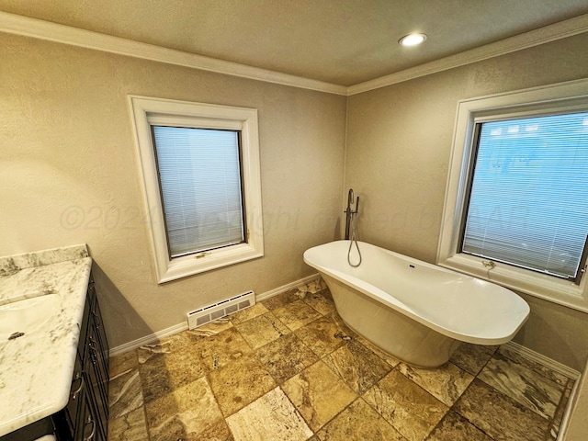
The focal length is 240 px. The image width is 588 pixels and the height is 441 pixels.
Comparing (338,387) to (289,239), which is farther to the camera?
(289,239)

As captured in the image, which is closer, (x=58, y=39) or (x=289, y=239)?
(x=58, y=39)

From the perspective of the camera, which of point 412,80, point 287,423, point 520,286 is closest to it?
point 287,423

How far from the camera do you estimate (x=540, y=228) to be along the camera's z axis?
1.85m

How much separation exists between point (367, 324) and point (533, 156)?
1.84m

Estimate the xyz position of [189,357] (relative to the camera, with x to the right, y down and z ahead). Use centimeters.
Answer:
(-85, 112, 196)

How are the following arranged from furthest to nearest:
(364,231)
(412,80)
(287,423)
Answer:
1. (364,231)
2. (412,80)
3. (287,423)

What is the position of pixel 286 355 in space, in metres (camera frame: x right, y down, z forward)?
(-0.06, 1.10, 1.97)

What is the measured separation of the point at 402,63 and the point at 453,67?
40 cm

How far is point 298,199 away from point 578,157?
7.32 ft

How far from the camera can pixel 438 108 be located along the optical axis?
2.16m

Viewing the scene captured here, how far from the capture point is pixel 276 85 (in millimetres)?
2371

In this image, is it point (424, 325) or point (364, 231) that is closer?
point (424, 325)

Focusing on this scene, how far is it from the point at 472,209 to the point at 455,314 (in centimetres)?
94

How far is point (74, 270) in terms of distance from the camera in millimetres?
1528

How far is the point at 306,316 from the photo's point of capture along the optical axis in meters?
2.46

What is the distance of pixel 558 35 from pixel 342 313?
2528mm

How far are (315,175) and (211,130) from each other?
125 centimetres

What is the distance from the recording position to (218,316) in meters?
2.39

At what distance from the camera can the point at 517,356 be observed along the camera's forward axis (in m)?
1.94

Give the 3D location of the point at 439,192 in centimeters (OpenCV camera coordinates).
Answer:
(137, -26, 225)

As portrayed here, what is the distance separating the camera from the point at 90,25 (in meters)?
1.46

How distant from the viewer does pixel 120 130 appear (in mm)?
1729
